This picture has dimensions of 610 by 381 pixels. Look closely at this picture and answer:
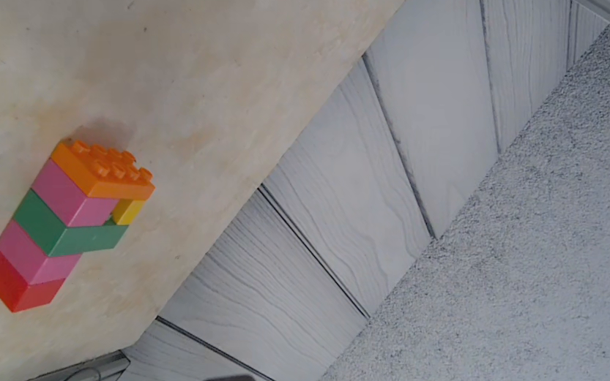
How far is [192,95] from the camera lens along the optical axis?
34.0 centimetres

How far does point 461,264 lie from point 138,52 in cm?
54.0

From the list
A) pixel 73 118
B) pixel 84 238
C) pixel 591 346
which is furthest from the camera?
pixel 591 346

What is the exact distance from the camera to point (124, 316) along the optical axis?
54.2cm

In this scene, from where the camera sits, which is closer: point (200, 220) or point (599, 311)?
point (200, 220)

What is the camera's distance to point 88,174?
239mm

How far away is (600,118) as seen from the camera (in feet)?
2.249

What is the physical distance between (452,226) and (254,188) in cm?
26.2

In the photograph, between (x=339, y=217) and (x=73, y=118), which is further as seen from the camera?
(x=339, y=217)

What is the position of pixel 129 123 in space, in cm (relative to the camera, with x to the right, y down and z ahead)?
(-11.0, -3.8, 29.3)

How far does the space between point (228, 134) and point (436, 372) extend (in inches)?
16.67

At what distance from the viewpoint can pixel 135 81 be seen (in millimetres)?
271

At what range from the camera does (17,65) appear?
0.190 metres

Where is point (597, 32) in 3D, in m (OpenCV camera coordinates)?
(0.343, -0.179, 0.668)

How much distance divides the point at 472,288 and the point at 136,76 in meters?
0.543

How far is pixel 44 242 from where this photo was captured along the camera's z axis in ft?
0.798

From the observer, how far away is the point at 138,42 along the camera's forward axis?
25.1cm

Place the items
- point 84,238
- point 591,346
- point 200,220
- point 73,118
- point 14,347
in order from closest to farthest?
point 73,118
point 84,238
point 14,347
point 200,220
point 591,346

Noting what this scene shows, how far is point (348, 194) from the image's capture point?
659 millimetres

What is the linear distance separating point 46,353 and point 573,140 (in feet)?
2.153

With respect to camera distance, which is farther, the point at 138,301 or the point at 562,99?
the point at 562,99

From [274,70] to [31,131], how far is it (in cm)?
25.6

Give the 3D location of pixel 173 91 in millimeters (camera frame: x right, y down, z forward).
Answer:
(-88, -60, 315)
